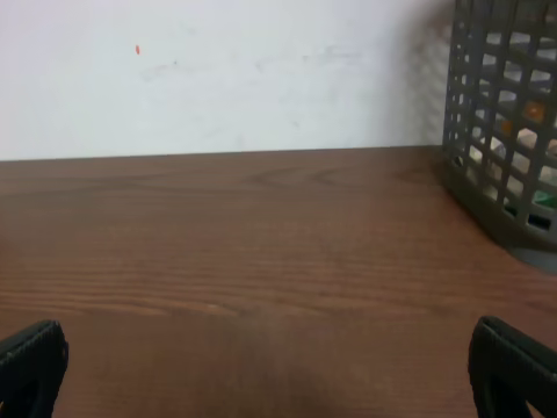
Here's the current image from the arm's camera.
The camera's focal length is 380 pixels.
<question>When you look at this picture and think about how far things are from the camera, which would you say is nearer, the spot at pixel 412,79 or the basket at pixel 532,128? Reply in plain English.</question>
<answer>Between the spot at pixel 412,79 and the basket at pixel 532,128, the one that comes first in depth is the basket at pixel 532,128.</answer>
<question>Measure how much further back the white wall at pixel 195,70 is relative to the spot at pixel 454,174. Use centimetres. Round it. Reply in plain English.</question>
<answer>The distance from the camera to the white wall at pixel 195,70 exceeds that to the spot at pixel 454,174 by 9cm.</answer>
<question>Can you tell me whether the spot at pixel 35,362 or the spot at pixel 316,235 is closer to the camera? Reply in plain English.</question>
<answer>Of the spot at pixel 35,362 and the spot at pixel 316,235, the lower depth value goes to the spot at pixel 35,362.</answer>
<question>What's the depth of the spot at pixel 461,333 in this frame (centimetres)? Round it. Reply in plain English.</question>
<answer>Measured from the camera, the spot at pixel 461,333 is 30cm away.</answer>
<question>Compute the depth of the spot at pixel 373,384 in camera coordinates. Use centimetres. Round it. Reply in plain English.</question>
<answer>Along the camera's viewing axis, the spot at pixel 373,384 is 26cm out.</answer>
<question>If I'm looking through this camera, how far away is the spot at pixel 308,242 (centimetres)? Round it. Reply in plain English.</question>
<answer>Relative to the camera, the spot at pixel 308,242 sits at a depth of 41cm.</answer>
